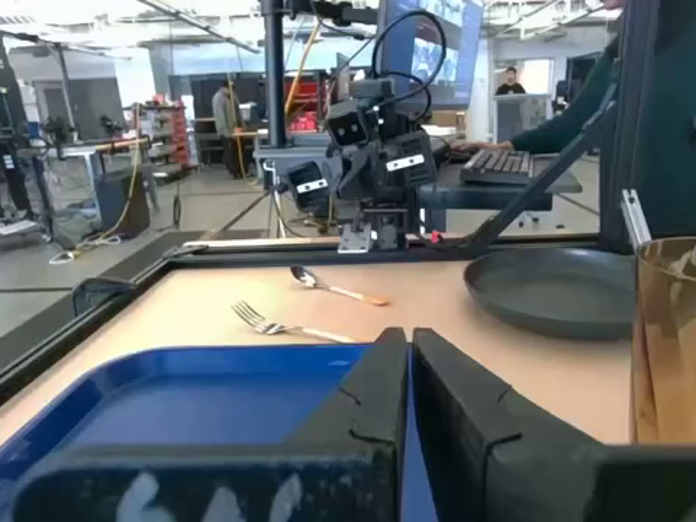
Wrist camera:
Q1. Once the photo is flipped top to bottom, which side of the frame holds the tray seen at (241, 392), right or left?
A: left
B: right
A1. A

Q2. Which way must the camera pan, left or right, for the tray seen at (241, 392) to arrive at the middle of the frame?
A: right
B: left
A2. B

